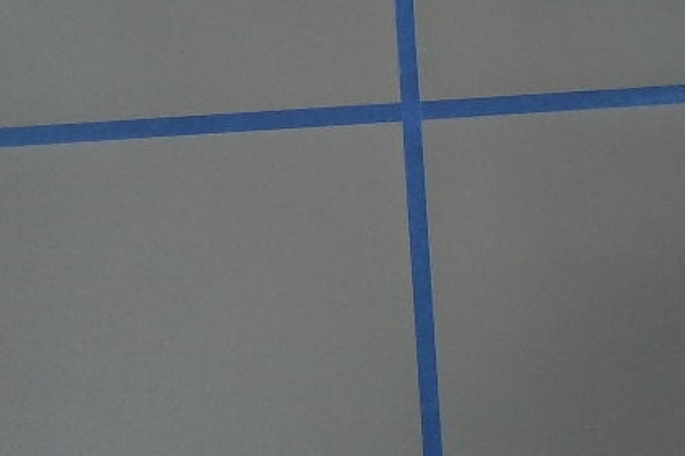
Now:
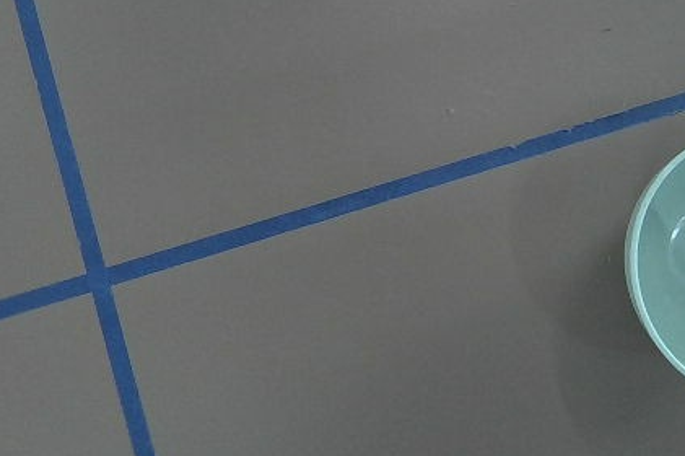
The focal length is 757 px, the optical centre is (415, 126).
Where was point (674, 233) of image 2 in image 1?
out of view
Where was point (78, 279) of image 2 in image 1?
[392, 106]
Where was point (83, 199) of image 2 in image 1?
[412, 29]
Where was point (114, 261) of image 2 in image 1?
[429, 97]
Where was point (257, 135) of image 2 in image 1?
[593, 6]
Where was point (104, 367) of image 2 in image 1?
[400, 196]
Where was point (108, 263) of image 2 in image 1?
[423, 97]
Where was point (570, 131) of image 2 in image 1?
out of view
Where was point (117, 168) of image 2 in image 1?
[450, 7]
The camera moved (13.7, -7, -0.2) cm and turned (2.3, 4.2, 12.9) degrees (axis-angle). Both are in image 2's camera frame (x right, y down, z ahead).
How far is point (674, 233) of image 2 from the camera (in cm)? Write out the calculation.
In image 1: out of view, so can't triangulate
Estimated depth ≈ 42.1 cm
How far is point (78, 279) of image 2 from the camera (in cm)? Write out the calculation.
In image 1: (392, 106)
Lens distortion: small
With the camera's turn undone = (392, 106) rotated by (-2.3, -4.2, -12.9) degrees = (336, 148)
Disparity in x = 336 - 78 = 258 px
Pixels from centre = 336 - 415 = -79 px
Depth = (focal length × move right - pixels from centre × move ahead) / disparity = (757 × 13.7 - (-79) × (-0.2)) / 258 = (10370.9 - 15.8) / 258 = 10355.1 / 258 = 40.1 cm
